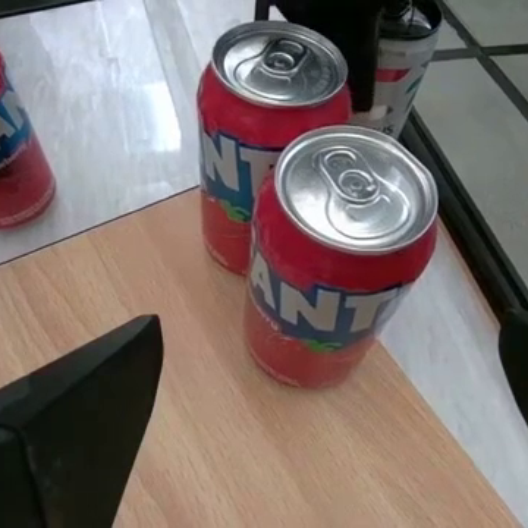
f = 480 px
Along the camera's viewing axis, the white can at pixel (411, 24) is 0.248 m out.
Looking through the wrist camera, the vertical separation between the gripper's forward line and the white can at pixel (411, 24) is 0.086 m up.
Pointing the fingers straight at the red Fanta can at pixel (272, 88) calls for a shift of 0.016 m to the left and 0.054 m up.
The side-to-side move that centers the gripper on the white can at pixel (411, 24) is 0.055 m to the right.
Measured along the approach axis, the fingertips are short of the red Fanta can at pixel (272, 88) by 0.100 m.
